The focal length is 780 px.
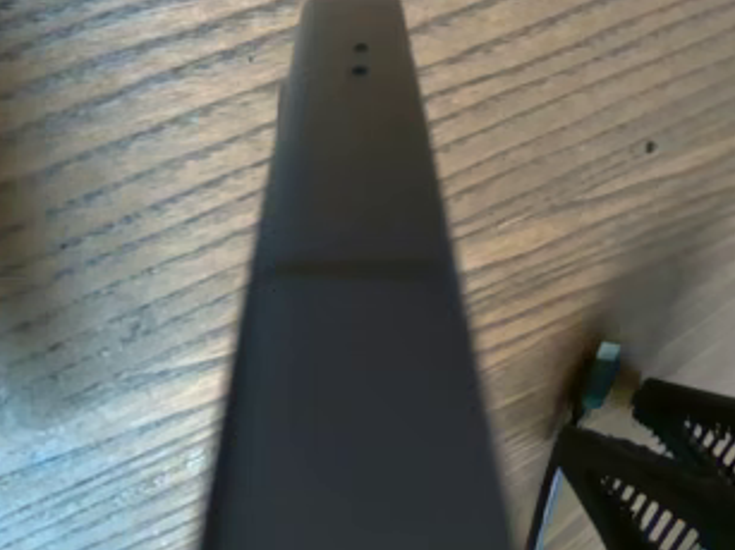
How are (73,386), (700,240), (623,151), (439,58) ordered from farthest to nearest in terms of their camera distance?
1. (700,240)
2. (623,151)
3. (439,58)
4. (73,386)

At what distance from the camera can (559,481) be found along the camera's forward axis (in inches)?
12.49

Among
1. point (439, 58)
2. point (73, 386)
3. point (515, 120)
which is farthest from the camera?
point (515, 120)

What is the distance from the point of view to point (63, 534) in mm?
175

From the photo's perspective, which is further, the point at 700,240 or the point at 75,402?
the point at 700,240

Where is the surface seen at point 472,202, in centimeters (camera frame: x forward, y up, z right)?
(20.9, 2.0, 2.8)

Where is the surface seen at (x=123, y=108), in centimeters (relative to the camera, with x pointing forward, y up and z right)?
(13.9, 3.0, -4.4)

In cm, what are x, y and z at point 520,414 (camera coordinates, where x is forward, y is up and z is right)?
(27.6, -4.9, 5.4)

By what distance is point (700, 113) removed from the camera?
0.847ft

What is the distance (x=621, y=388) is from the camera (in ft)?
1.027

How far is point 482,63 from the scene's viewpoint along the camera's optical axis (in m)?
0.188

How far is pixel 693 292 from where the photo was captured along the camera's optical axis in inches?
12.40

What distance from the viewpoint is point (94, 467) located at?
172mm

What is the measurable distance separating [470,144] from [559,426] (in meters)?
0.141

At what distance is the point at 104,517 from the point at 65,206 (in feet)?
0.260

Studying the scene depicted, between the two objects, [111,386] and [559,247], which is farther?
[559,247]

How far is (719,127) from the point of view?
0.885 ft

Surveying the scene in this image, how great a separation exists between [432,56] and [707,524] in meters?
0.169

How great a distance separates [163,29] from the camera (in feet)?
0.452

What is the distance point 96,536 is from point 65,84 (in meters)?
0.107

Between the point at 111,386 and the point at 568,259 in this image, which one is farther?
the point at 568,259

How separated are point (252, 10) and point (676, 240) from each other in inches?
7.82

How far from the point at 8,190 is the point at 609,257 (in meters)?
0.195
